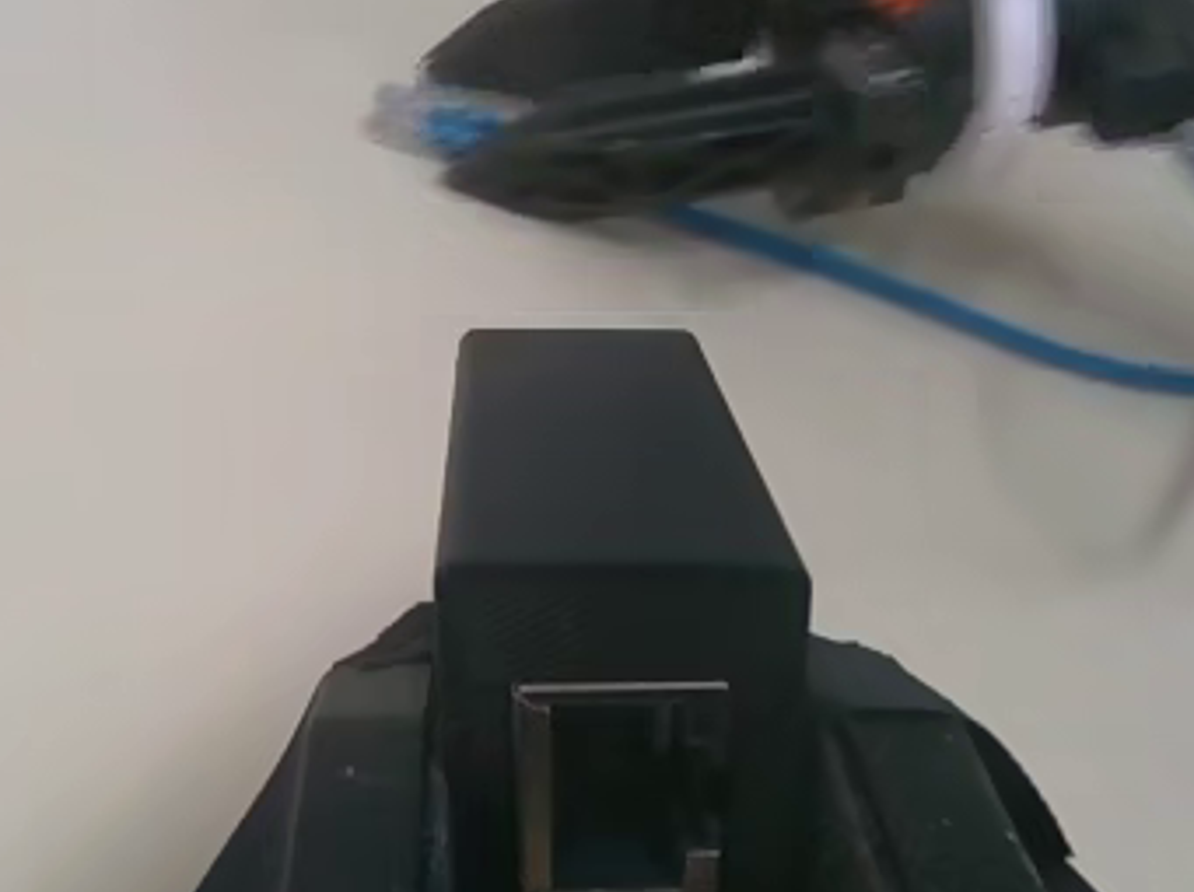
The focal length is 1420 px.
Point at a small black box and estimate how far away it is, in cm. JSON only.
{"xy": [618, 718], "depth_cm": 7.2}
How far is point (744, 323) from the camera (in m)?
0.29
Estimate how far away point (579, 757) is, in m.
0.07
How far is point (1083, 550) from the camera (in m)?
0.28
